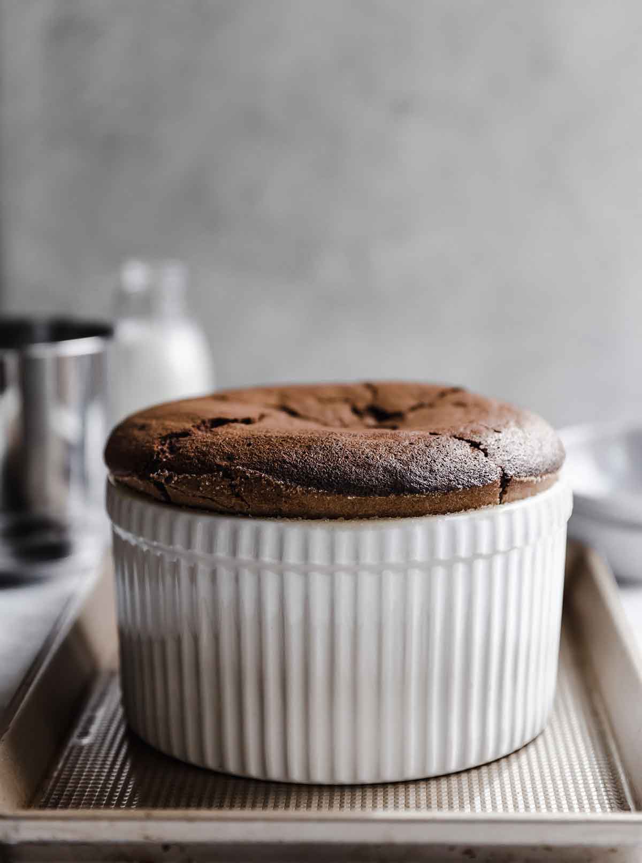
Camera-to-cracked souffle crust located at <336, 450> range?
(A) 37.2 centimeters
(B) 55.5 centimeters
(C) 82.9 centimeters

(B) 55.5 centimeters

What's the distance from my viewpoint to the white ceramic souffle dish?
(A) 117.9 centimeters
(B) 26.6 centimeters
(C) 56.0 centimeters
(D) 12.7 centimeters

(C) 56.0 centimeters

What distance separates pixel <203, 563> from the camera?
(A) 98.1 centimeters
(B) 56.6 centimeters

(B) 56.6 centimeters

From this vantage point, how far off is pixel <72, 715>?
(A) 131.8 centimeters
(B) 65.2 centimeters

(B) 65.2 centimeters

